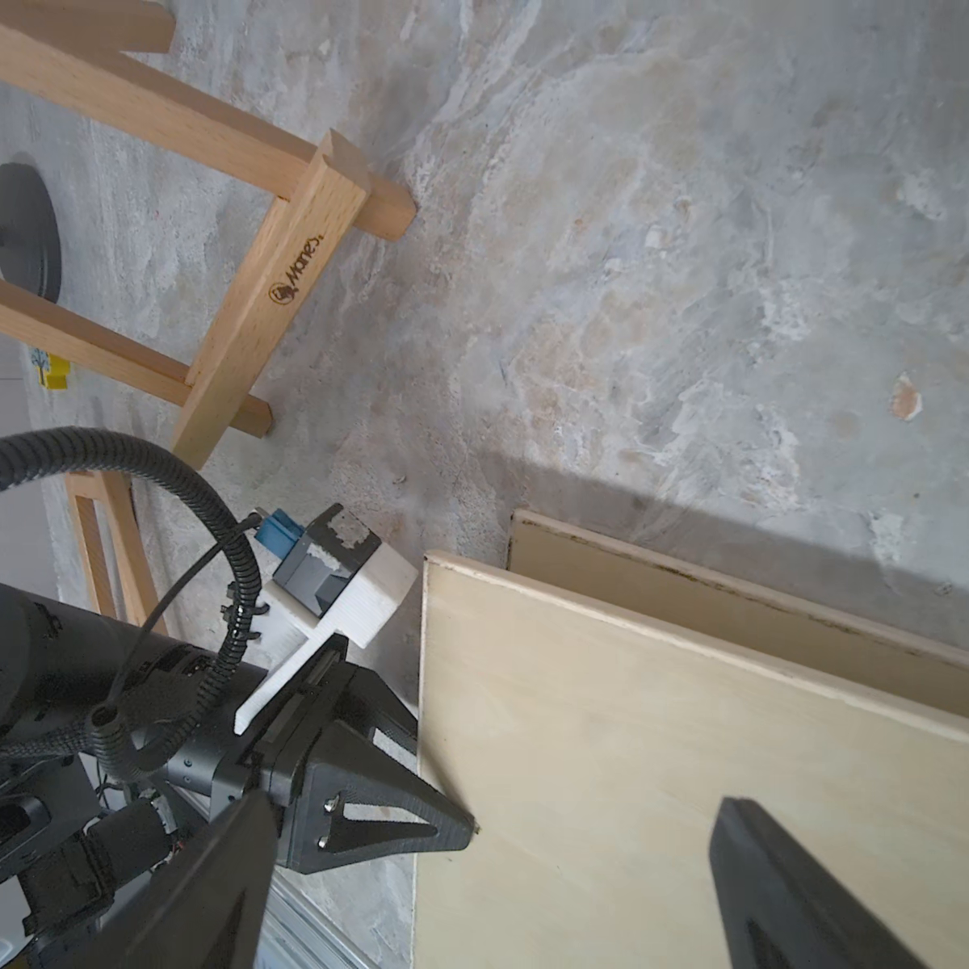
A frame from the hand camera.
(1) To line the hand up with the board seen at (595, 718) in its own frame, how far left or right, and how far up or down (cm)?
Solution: Move the gripper 4.0 cm to the right and 7.5 cm down.
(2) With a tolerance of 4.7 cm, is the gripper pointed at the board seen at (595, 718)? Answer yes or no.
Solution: no
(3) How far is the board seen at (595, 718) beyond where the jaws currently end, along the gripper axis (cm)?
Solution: Estimated 9.3 cm.
